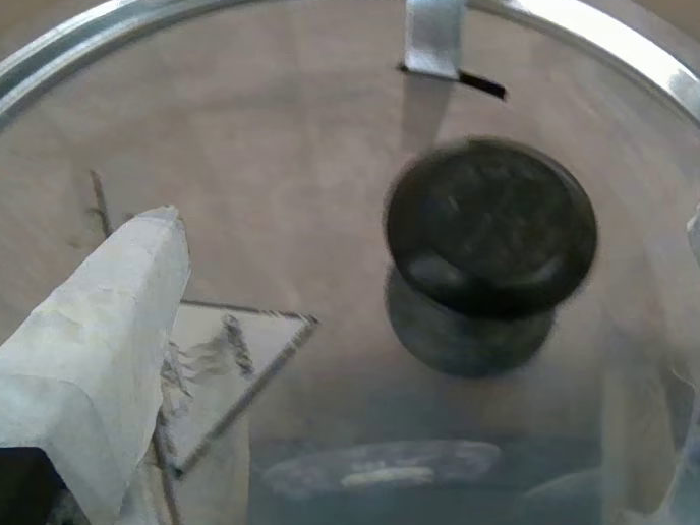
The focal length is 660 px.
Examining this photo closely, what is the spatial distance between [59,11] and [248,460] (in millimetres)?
138

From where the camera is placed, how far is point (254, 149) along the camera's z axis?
176 millimetres

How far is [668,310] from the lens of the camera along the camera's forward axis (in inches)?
5.95

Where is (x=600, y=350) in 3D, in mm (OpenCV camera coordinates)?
(57, 20, 147)

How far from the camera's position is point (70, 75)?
187 mm

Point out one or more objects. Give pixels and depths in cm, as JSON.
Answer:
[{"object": "lid", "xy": [260, 122], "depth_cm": 18.0}, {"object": "black knob", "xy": [489, 227], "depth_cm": 13.4}]

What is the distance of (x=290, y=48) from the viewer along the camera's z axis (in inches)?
7.52

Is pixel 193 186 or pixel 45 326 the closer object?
pixel 45 326

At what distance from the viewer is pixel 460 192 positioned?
138 millimetres

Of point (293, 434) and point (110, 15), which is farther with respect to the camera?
point (110, 15)

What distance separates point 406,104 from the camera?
0.595ft

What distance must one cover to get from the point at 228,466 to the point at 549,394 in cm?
7.0

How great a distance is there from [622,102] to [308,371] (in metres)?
0.113

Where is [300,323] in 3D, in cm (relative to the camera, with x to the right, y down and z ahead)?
(-1.1, 1.4, 15.2)

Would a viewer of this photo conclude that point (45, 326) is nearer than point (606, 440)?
Yes

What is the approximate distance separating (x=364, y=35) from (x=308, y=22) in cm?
1.7

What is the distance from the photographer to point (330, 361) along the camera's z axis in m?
0.148

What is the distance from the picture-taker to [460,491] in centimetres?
13.4
